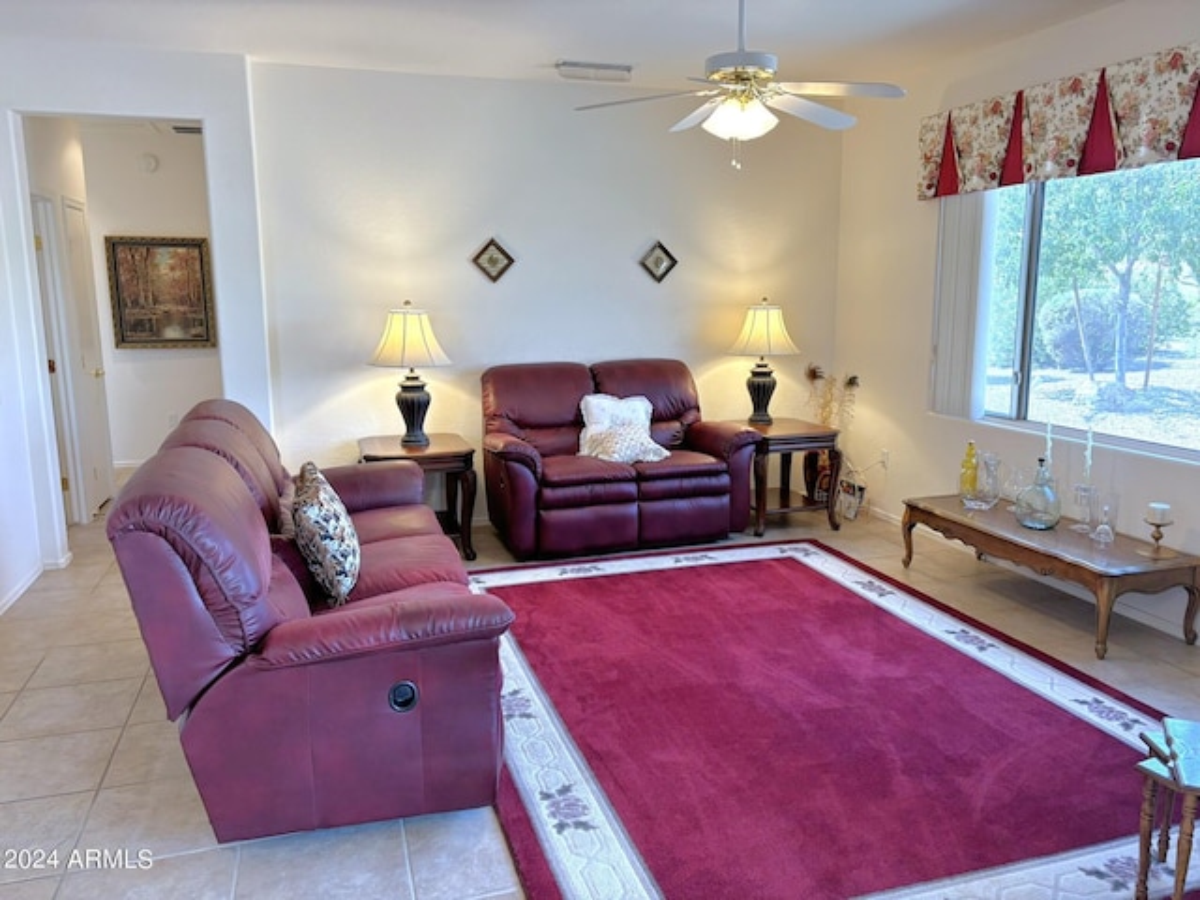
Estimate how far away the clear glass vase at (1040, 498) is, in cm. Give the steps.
Opposite edges: (1038, 458), (1038, 530)
Real span ~ 33.1 cm
Span in pixels = 530 - 458 = 72 px
Focal length ~ 850 px
Distance = focal length * real span / span in pixels = 850 * 33.1 / 72 = 390.8 cm
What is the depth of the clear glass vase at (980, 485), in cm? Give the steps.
Opposite edges: (981, 452), (981, 510)
Real span ~ 29.3 cm
Span in pixels = 510 - 452 = 58 px
Distance = focal length * real span / span in pixels = 850 * 29.3 / 58 = 429.4 cm
